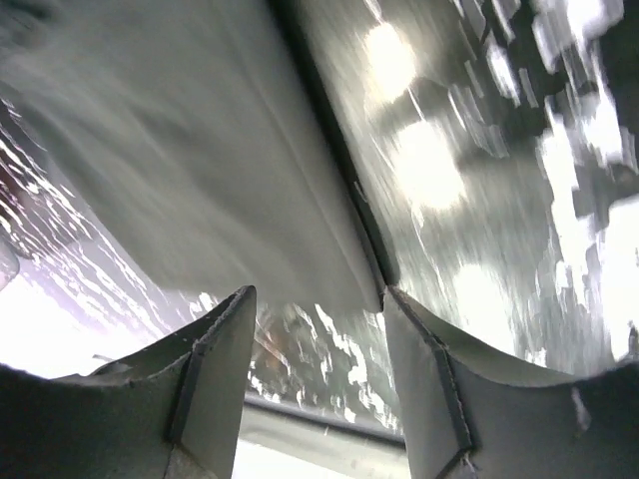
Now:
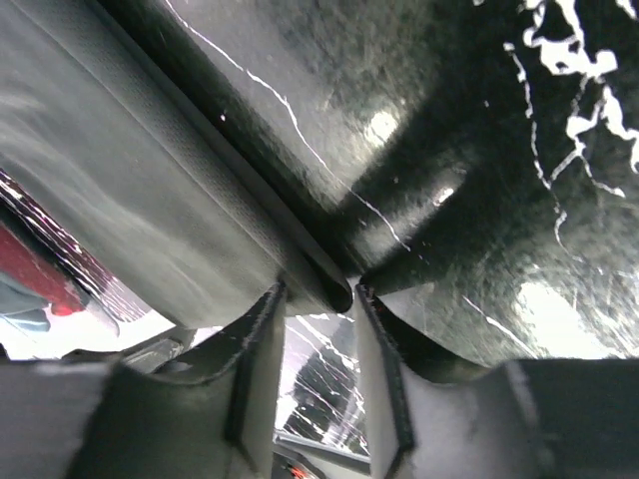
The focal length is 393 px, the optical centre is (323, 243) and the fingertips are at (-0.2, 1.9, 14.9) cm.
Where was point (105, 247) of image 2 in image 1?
[114, 209]
